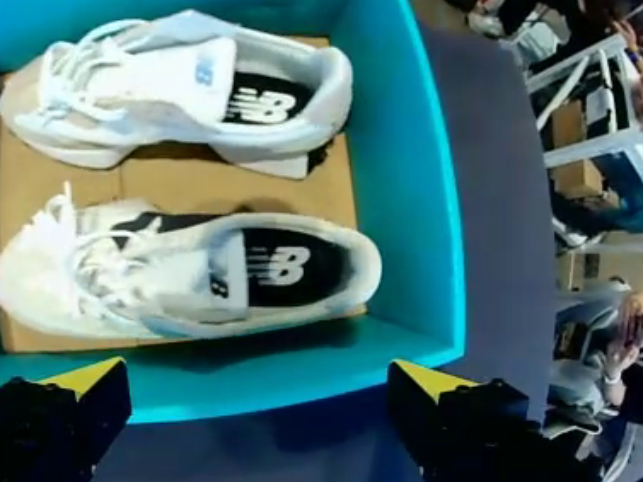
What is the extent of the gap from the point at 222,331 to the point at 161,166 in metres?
0.17

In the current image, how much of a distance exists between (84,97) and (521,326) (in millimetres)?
517

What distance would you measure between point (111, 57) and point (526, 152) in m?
0.48

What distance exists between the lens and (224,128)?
20.9 cm

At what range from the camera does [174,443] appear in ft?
0.92

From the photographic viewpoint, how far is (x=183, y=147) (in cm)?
28.8

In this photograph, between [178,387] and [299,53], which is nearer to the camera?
[178,387]

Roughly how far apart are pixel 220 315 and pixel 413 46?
0.695 feet

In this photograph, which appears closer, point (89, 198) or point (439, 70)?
point (89, 198)

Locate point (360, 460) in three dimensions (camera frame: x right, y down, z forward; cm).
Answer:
(5.2, 23.7, 33.8)

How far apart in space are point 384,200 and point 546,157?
103.1 centimetres

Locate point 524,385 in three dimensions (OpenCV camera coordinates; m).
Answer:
(0.293, 0.198, 0.418)

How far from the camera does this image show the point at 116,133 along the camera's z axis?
214 mm

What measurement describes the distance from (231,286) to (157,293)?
45 mm

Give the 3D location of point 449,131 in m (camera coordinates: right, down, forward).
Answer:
(0.151, -0.123, 0.385)

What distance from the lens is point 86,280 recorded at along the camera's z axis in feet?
0.62

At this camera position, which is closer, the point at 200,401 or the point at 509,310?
the point at 200,401

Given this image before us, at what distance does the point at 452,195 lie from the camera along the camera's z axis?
0.695ft

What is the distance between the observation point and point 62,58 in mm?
181

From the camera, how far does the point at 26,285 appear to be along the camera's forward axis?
0.609 ft

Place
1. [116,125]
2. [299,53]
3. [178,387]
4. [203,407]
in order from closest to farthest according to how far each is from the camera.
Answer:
[203,407]
[178,387]
[116,125]
[299,53]

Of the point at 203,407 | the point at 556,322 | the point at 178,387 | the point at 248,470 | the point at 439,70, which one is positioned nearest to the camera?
the point at 203,407

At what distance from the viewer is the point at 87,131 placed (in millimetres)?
209
